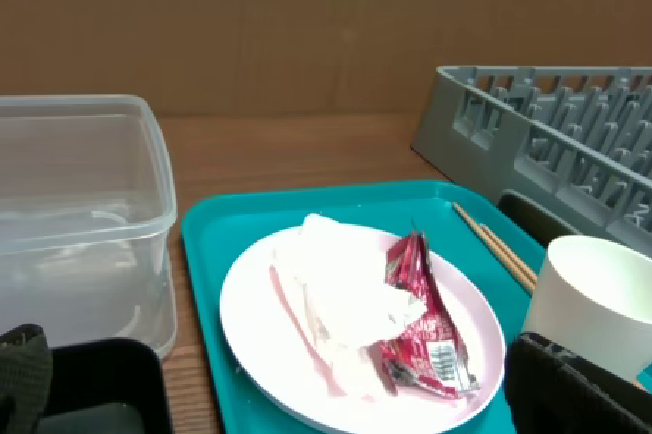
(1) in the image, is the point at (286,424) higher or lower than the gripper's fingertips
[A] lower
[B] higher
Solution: A
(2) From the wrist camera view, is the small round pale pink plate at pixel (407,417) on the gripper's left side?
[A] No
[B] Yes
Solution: A
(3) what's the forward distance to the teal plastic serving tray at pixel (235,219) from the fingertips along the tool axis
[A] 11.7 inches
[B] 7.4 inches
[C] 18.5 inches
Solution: A
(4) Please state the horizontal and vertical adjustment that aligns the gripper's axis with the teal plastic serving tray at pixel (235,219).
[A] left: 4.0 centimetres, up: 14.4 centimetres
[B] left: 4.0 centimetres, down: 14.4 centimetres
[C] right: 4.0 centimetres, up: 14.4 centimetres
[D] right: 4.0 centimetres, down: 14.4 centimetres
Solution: B
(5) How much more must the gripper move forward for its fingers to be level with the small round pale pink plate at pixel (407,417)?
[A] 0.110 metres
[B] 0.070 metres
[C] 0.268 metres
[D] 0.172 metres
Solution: A
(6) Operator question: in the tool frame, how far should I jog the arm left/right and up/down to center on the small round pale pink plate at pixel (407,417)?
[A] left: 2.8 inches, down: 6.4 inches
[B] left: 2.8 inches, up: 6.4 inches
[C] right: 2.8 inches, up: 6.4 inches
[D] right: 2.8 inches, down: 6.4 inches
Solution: D
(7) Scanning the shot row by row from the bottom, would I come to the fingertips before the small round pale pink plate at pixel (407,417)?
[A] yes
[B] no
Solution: B
